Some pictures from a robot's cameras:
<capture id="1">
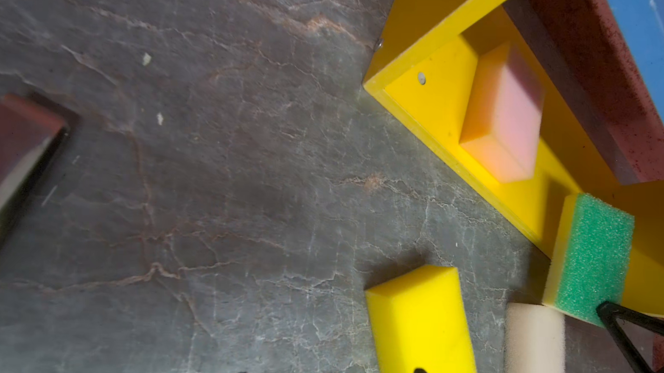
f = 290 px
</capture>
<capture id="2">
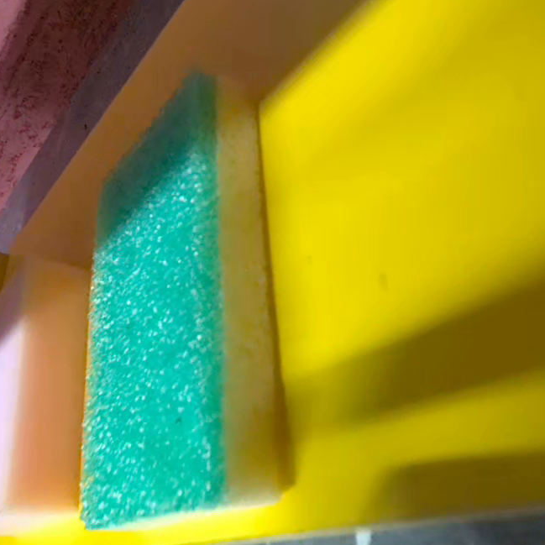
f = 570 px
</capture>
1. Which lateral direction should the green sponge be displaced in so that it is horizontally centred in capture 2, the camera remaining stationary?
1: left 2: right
2
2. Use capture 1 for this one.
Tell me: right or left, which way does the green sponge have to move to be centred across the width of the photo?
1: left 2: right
1
